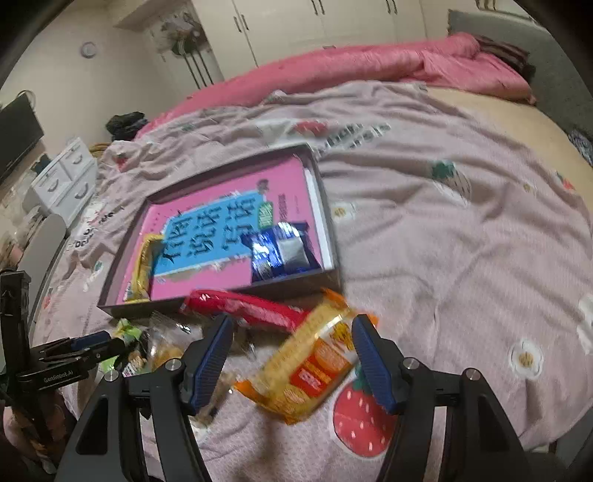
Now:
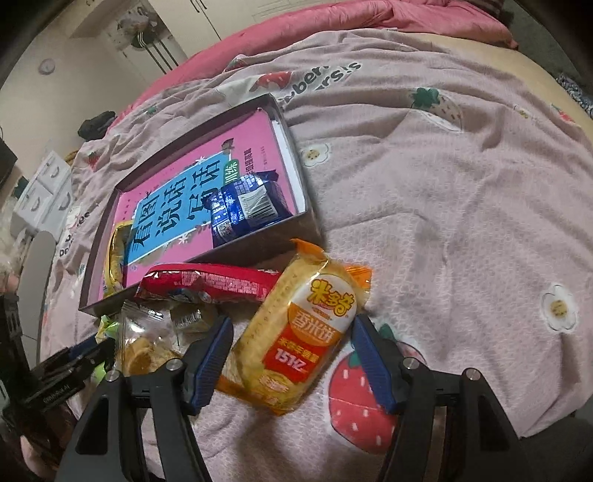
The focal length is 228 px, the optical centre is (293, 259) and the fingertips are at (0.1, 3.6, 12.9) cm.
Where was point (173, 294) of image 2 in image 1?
[214, 315]
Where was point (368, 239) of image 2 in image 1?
[378, 294]
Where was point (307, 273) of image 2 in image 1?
[331, 316]
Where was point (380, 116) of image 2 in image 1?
[401, 184]
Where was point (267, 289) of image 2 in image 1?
[295, 323]
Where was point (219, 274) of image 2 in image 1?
[258, 306]
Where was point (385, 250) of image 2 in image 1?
[390, 304]
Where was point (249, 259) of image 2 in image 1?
[280, 296]
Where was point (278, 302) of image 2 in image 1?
[307, 335]
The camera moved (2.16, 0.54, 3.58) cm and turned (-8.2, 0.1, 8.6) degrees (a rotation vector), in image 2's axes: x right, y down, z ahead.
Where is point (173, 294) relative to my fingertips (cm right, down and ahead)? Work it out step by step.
Same point in image 1: (214, 315)
Lens distortion: too large to triangulate
Depth ≈ 12.8 cm
Right of the camera ≈ -7.6 cm
Down from the camera ≈ 2.2 cm
Offset = (right, down, depth) − fingertips = (-7.6, 2.2, 12.8) − (0.1, 3.6, 12.9) = (-7.7, -1.4, -0.1) cm
If I closed now, would that point be between the fingertips? no
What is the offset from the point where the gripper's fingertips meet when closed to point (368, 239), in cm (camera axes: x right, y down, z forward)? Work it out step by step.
Same point in image 1: (378, 294)
Lens distortion: too large to triangulate
Depth ≈ 13.5 cm
Right of the camera ≈ 4.6 cm
Down from the camera ≈ -1.2 cm
Offset = (right, down, depth) − fingertips = (4.6, -1.2, 13.5) − (0.1, 3.6, 12.9) = (4.5, -4.8, 0.6) cm
If I closed now, would that point be between the fingertips? no
